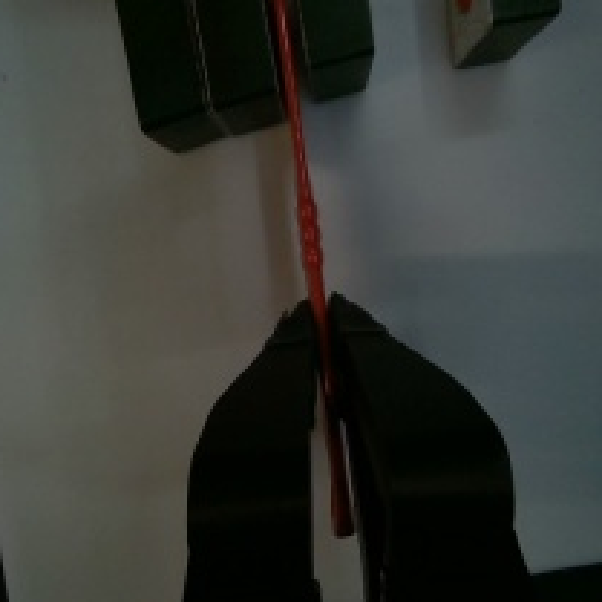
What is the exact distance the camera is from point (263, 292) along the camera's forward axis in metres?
0.170

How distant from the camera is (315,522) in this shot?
17.3 cm

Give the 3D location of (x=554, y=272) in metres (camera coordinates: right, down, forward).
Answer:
(0.093, -0.008, 0.164)

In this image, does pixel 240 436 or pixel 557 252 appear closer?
pixel 240 436

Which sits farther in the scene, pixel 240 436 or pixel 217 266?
pixel 217 266

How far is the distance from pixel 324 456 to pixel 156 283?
80 mm

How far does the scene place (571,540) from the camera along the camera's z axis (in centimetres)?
17.1

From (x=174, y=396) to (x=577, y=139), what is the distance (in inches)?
6.55

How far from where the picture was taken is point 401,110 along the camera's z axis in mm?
162

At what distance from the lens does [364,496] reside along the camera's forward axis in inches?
4.32

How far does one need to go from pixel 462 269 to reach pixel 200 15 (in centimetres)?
11.0

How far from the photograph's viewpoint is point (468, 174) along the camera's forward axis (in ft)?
0.533

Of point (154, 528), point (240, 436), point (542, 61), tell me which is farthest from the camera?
point (154, 528)

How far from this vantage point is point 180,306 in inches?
6.79

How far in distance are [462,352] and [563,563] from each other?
0.072 m

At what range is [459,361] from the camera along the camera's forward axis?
0.550ft

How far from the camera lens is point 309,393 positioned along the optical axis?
0.093 m

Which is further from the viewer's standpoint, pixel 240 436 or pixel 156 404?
pixel 156 404

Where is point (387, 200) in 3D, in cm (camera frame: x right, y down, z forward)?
(3.2, -2.8, 16.5)

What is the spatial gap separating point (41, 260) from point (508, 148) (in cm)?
17.9

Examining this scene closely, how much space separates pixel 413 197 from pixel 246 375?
3.72 inches

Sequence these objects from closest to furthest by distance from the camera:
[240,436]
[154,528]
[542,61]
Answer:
1. [240,436]
2. [542,61]
3. [154,528]

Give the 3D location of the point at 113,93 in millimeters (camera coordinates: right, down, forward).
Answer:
(-71, -59, 168)
